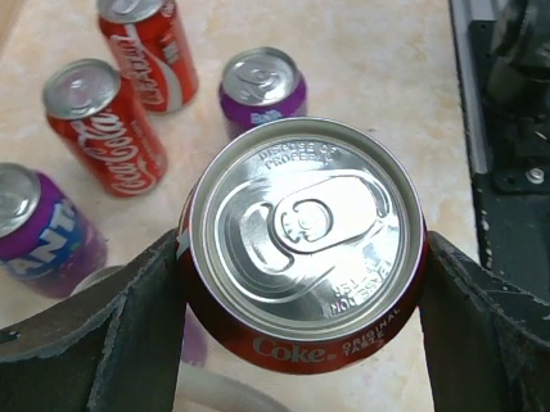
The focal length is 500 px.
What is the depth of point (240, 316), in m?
0.105
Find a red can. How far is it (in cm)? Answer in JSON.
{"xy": [140, 26], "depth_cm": 38.0}
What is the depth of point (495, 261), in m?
0.396
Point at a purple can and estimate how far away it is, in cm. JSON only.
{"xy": [12, 217], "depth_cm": 30.1}
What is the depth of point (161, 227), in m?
0.418
